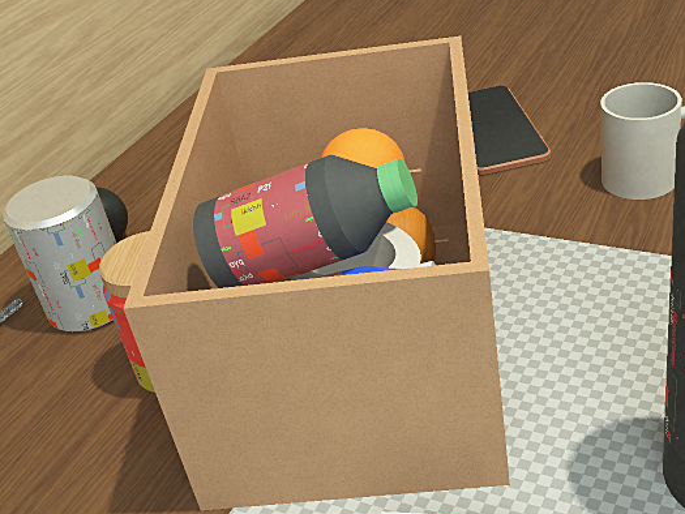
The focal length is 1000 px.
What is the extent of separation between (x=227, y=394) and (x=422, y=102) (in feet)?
1.04

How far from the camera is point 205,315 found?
0.55m

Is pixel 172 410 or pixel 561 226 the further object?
pixel 561 226

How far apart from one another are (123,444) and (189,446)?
0.12 metres

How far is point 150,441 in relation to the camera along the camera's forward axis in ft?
2.32

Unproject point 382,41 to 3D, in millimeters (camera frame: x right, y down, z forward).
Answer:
(49, -258, 1197)

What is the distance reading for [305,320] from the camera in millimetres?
547

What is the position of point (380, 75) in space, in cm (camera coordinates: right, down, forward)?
(2.9, -14.1, 77.6)

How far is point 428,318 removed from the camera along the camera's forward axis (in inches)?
21.37

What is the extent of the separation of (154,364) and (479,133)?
49.5cm

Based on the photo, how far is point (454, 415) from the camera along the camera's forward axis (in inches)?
23.04

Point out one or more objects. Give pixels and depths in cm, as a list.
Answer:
- can (63, 248): 77.3 cm
- mug (641, 141): 81.3 cm

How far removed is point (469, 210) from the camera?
570 mm

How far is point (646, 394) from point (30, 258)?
0.47m

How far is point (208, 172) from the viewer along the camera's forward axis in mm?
722

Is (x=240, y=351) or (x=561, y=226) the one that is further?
(x=561, y=226)

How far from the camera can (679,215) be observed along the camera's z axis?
0.48 meters
